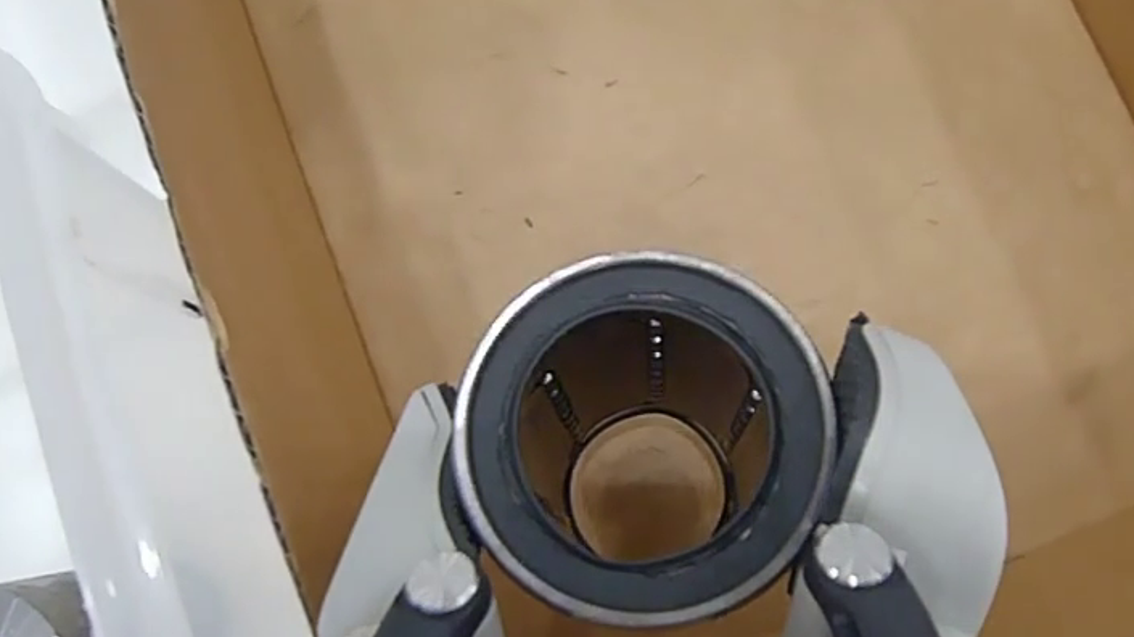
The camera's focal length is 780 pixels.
Q: The black-rimmed metal cylindrical bearing is how far from the camera? (Unit: centimeters) Number only.
A: 18.5
Q: Tell me how wide the black-rimmed metal cylindrical bearing is. (Unit: centimeters) Number only.
A: 5.3
